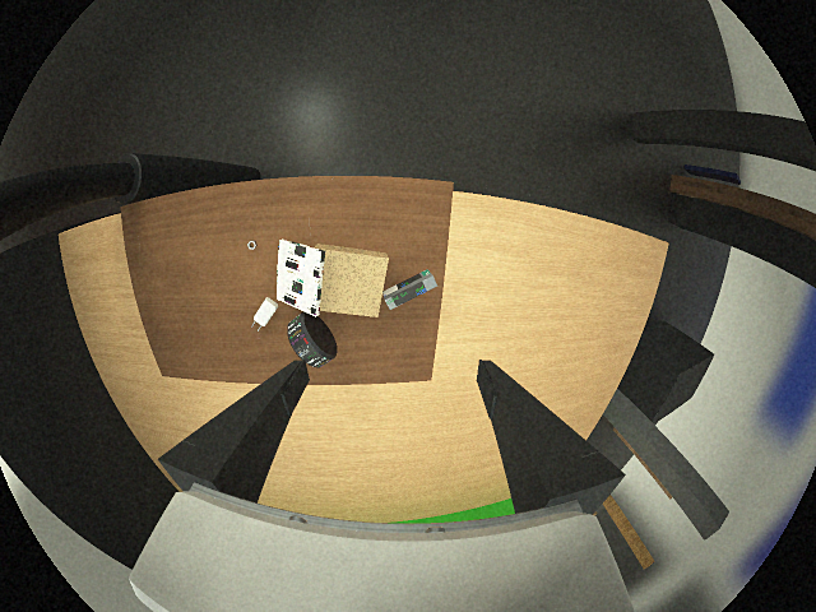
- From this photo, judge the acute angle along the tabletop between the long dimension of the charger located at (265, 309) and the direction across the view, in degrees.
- Roughly 47 degrees
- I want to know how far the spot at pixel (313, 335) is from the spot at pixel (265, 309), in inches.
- Roughly 4.0 inches
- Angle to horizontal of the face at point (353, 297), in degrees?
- Roughly 0 degrees
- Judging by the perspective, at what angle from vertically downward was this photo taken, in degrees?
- Roughly 26 degrees
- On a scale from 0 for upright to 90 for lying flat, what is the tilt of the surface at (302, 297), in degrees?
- Roughly 57 degrees
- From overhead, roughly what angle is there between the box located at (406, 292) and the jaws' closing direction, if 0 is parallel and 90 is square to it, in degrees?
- Roughly 24 degrees
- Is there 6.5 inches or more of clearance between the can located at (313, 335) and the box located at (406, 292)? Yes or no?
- No
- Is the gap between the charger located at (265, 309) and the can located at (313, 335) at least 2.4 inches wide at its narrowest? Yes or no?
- No
